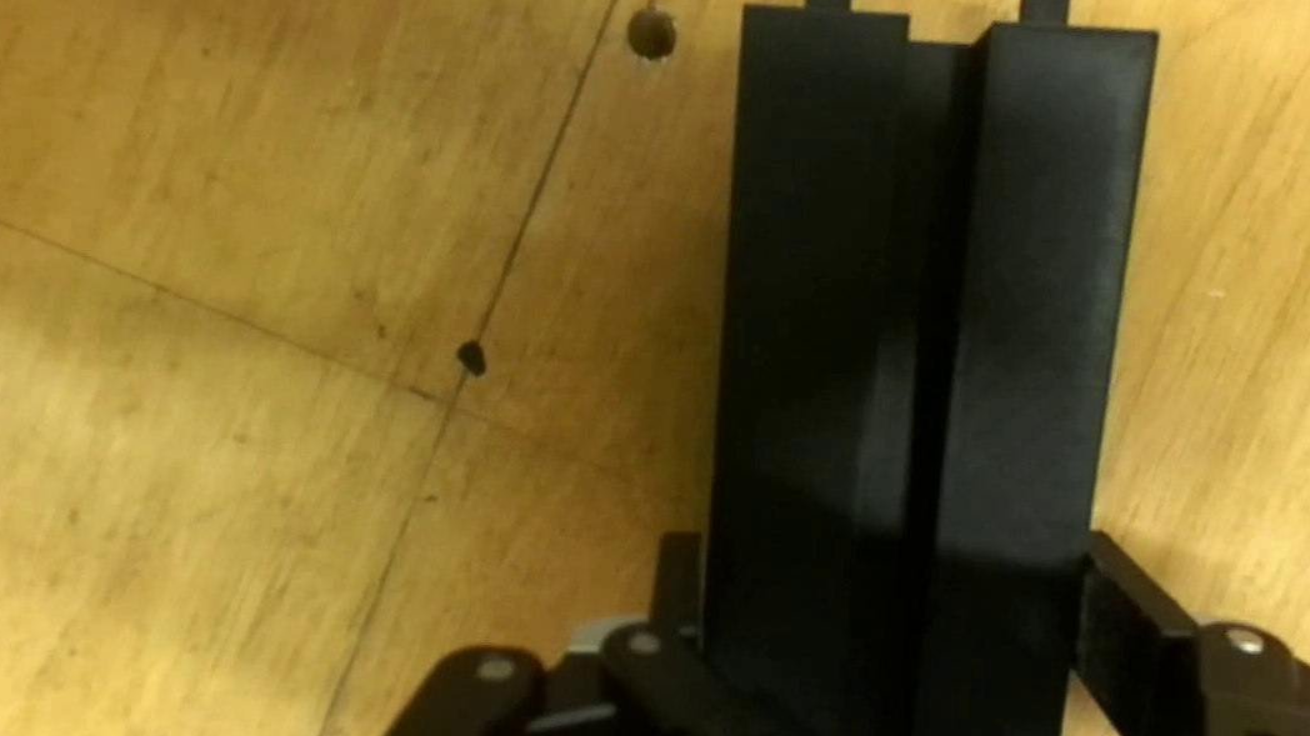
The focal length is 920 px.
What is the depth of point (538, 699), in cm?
10.9
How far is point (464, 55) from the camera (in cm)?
17.3
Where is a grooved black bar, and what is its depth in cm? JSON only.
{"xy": [1064, 96], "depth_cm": 13.6}
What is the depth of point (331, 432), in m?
0.177
